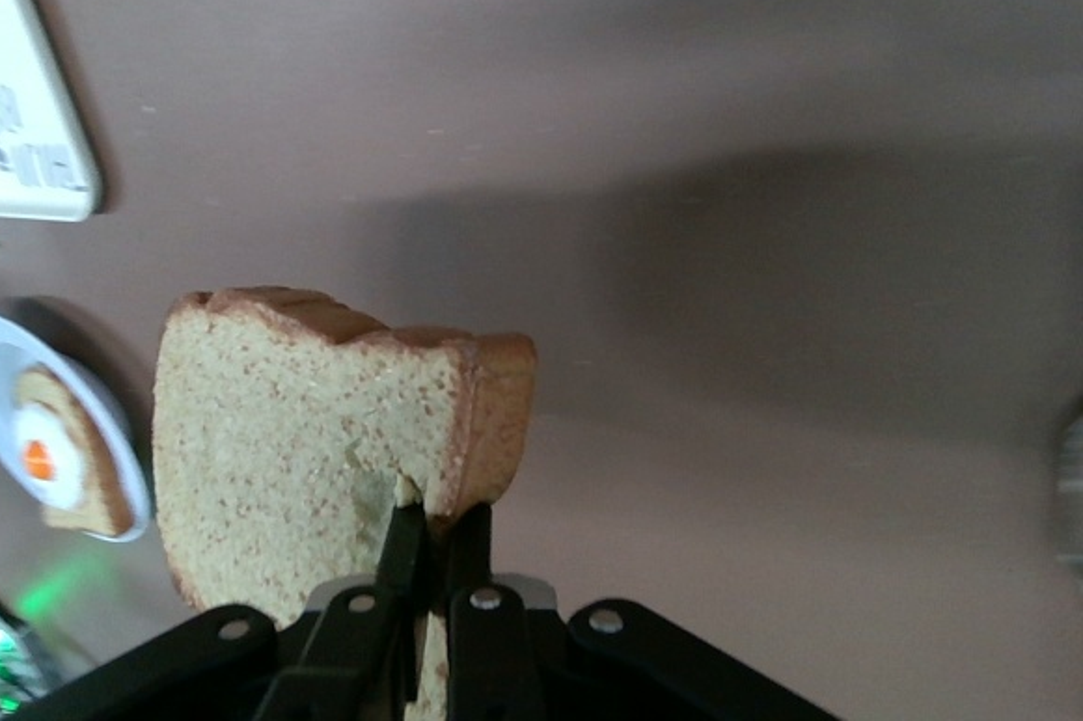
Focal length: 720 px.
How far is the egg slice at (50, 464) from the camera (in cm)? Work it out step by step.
Physical size: about 8.7 cm
Edges: (16, 410), (76, 505)
Size in the image = sqrt((76 - 16)^2 + (505 - 410)^2) = 112 px
Distance from the camera = focal length * physical size / size in the image = 720 * 8.7 / 112 = 55.9 cm
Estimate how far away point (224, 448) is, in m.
0.197
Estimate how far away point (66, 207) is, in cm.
46.0
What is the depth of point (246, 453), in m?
0.190
